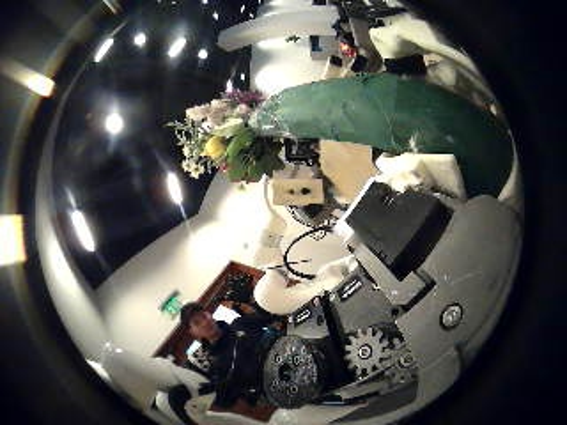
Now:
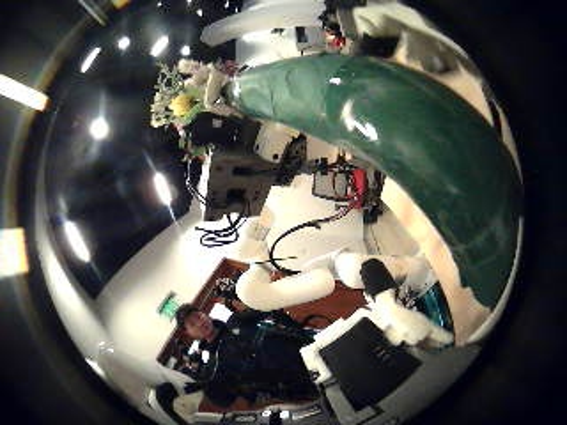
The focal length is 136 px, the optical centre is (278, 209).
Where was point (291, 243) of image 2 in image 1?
[303, 247]
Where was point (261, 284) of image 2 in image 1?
[276, 287]
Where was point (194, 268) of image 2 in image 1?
[200, 268]
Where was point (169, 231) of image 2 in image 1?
[178, 230]
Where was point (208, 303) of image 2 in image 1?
[212, 304]
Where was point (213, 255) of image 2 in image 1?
[220, 258]
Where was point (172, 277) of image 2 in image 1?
[178, 276]
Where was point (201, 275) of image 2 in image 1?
[207, 275]
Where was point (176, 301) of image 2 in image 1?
[179, 300]
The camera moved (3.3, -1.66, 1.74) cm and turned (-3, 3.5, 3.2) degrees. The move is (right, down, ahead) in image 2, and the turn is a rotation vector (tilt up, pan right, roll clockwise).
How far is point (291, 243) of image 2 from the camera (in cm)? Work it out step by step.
Same point in image 1: (303, 247)
Lens distortion: small
Without the rotation = (303, 247) rotated by (3, -3.5, -3.2) degrees = (296, 238)
Shift in x = 296 - 291 = 5 px, too small to triangulate
Depth ≈ 202.9 cm
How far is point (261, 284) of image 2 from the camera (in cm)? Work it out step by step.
Same point in image 1: (276, 287)
Lens distortion: too large to triangulate
Depth ≈ 35.9 cm
